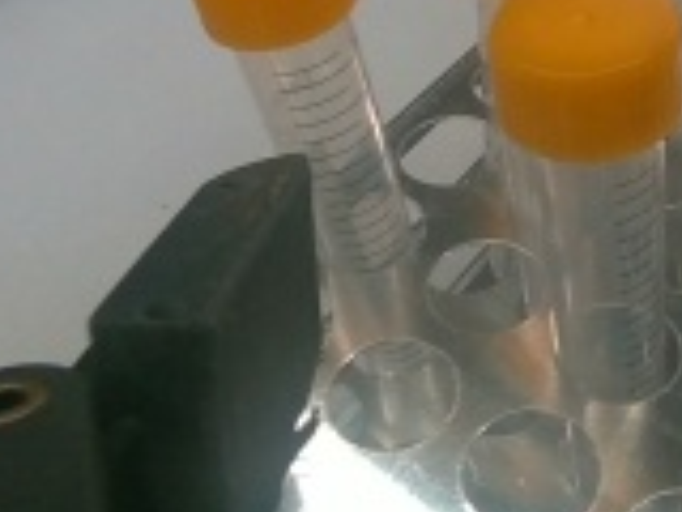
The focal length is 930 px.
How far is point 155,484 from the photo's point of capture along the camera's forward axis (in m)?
0.078

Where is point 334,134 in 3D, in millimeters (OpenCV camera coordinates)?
(0, -17, 133)

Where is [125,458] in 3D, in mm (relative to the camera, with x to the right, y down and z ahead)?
(-16, 16, 77)

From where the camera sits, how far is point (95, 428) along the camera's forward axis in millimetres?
75

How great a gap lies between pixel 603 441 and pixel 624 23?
0.195 ft

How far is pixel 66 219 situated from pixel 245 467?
0.703 ft

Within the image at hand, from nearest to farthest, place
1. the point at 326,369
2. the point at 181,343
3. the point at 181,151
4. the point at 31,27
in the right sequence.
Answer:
1. the point at 181,343
2. the point at 326,369
3. the point at 181,151
4. the point at 31,27

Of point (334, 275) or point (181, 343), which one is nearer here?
point (181, 343)

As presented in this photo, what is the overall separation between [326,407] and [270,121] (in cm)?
4.2

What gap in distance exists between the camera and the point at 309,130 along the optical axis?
0.132 m

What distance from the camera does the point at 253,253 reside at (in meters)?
0.085

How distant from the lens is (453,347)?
0.455 ft

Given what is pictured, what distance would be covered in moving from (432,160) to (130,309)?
0.104m

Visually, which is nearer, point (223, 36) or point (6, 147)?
point (223, 36)

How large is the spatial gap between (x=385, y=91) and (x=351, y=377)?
0.572ft

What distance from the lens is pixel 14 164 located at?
302mm

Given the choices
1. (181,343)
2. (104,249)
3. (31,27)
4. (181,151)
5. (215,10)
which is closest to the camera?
(181,343)

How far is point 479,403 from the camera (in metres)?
0.132

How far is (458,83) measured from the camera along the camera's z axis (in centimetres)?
18.0

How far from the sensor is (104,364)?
77 millimetres

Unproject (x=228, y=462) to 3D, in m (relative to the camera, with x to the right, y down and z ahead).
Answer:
(-0.009, 0.017, 0.078)

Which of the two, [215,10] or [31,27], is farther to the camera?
[31,27]
